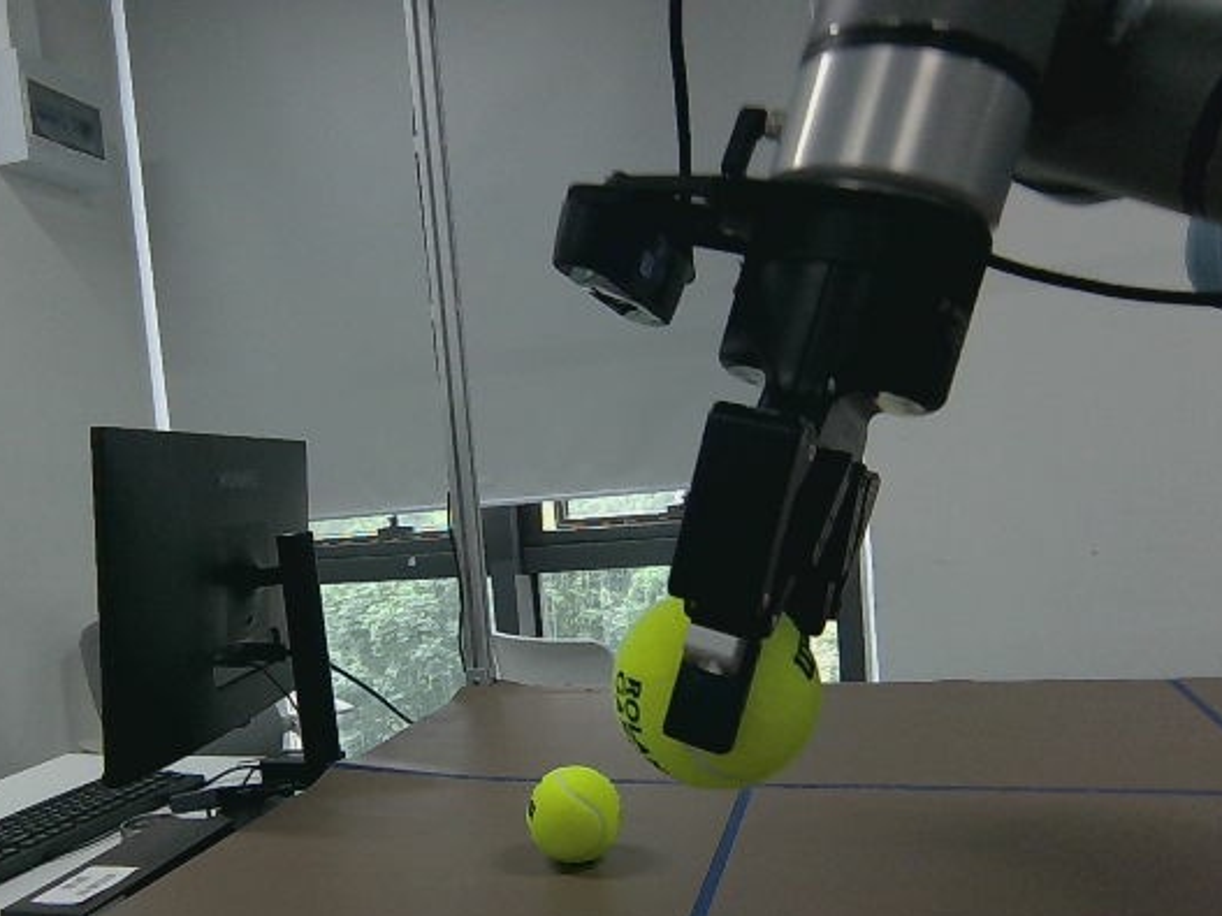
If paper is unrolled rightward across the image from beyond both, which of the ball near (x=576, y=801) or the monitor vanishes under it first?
The monitor
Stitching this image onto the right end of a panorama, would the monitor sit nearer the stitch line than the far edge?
Yes
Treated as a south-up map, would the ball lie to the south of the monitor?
No
